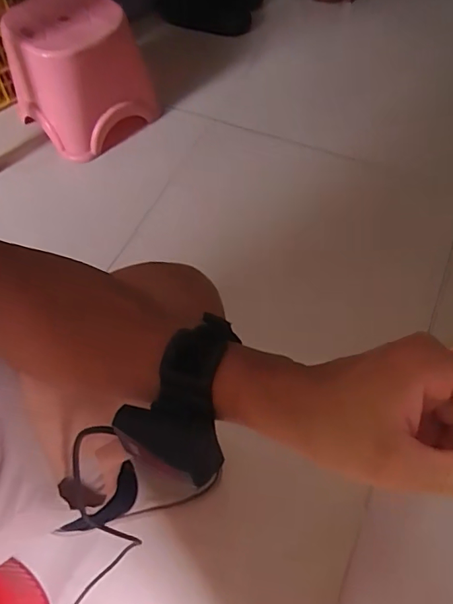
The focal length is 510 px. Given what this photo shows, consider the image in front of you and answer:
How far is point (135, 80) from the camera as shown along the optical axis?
3.734 ft

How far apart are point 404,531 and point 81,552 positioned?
455mm

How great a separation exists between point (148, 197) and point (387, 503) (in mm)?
878

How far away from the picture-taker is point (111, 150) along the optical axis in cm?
118.0

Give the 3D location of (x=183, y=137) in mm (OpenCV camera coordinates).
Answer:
(-107, -407, 1274)

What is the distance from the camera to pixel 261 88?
135.5 cm

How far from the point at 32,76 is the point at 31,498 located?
0.899 meters

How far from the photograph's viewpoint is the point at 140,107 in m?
1.170

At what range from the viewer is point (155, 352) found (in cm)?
36.6

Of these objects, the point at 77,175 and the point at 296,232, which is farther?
the point at 296,232

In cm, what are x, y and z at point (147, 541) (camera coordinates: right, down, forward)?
(-11.4, 34.7, 72.0)

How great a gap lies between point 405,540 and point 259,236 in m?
0.963

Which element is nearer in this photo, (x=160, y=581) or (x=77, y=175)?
(x=160, y=581)

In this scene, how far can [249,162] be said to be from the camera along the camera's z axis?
1.266 meters

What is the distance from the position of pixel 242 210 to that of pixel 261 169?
5.38 inches

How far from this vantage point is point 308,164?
1.241m

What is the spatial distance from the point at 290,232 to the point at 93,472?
3.246 ft

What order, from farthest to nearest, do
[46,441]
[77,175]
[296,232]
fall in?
[296,232] > [77,175] > [46,441]

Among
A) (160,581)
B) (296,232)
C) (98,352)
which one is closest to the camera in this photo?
(98,352)

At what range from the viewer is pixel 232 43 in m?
1.537

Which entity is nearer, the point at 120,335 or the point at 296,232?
the point at 120,335

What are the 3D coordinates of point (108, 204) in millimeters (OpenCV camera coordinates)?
(-285, -234, 1233)

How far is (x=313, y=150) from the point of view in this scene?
3.967ft
